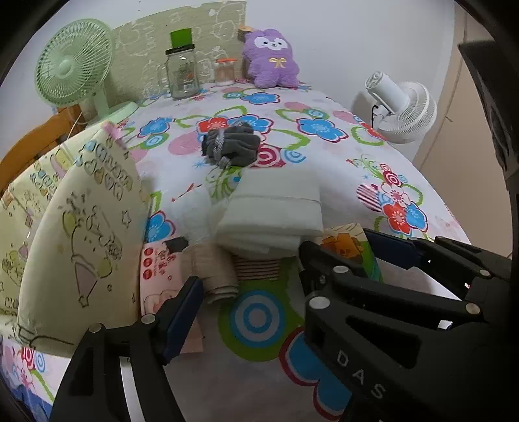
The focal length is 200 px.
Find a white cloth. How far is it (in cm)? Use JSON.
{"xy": [272, 211], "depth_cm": 12.7}
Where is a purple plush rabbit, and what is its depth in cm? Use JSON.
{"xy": [272, 66], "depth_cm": 38.1}
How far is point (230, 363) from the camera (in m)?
0.10
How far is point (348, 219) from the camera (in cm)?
17.2
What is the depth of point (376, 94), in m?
0.49
